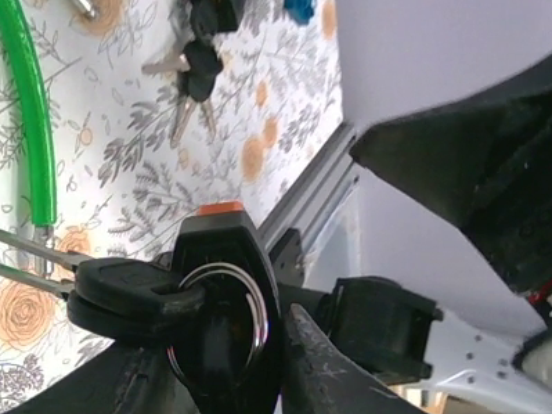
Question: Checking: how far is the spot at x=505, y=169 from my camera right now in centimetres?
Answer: 22.6

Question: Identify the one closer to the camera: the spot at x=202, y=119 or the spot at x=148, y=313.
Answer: spot at x=148, y=313

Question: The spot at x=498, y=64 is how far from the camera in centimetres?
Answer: 65.8

